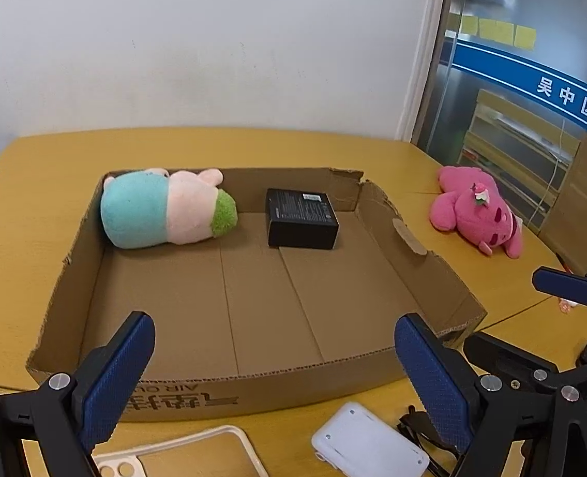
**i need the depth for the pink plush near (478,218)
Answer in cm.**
55.1 cm

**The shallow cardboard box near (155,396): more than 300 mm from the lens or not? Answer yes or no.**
no

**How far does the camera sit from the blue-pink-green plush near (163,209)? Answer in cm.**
37.6 cm

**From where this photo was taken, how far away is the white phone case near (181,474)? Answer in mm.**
206 mm

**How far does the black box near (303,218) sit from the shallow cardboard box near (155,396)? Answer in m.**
0.320 m

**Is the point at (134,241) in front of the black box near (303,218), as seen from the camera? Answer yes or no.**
yes

